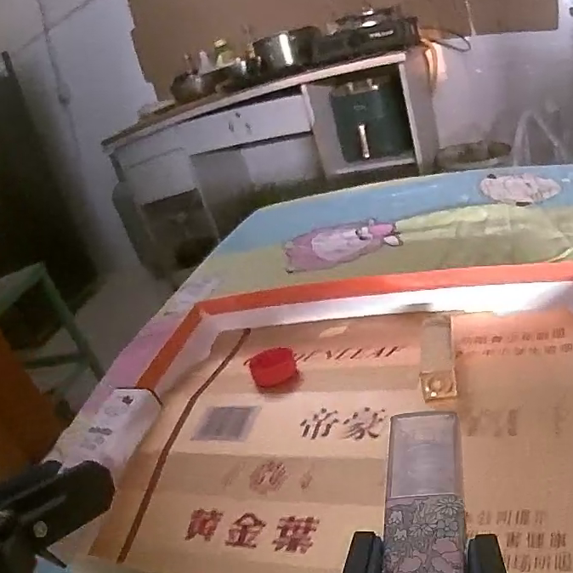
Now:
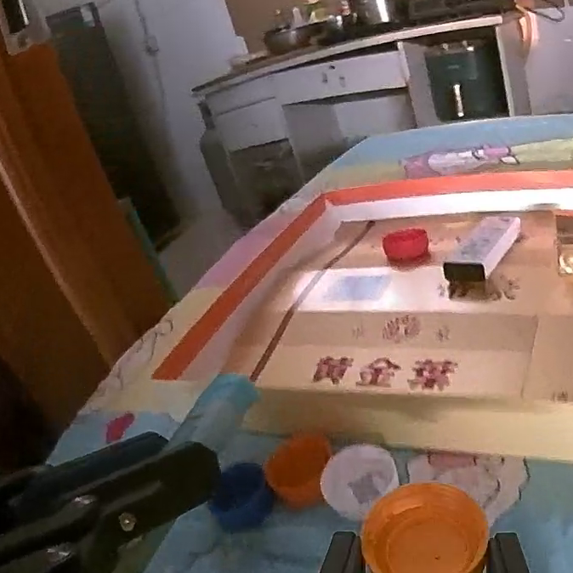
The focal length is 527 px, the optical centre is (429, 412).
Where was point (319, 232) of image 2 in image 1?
[196, 346]
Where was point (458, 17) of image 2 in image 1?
[362, 56]
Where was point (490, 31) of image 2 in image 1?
[394, 68]
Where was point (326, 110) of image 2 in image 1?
[234, 157]
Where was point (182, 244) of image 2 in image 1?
[100, 301]
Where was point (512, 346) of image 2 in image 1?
[372, 499]
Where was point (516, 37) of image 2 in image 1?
[422, 72]
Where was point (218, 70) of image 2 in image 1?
[127, 120]
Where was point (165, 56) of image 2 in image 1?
[78, 105]
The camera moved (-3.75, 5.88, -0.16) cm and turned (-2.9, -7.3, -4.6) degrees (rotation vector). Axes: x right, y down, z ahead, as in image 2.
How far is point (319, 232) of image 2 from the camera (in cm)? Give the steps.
Match in image 1: (196, 346)
Lens distortion: too large to triangulate
Estimated depth ~ 38.5 cm
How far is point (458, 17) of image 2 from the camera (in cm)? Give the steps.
Match in image 1: (362, 56)
Lens distortion: too large to triangulate
Estimated depth ~ 126.6 cm
